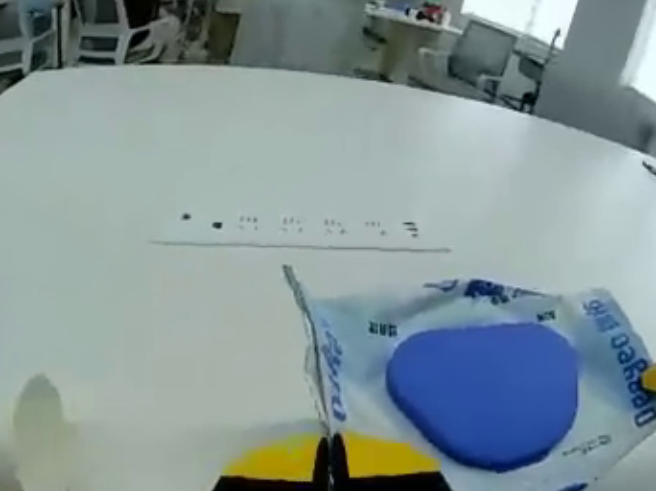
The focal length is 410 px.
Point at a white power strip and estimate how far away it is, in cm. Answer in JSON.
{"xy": [192, 229], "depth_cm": 35.8}
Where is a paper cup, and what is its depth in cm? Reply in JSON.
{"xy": [8, 445], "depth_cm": 12.3}
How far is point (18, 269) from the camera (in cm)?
27.4
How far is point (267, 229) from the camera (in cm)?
37.7
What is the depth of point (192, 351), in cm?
25.9
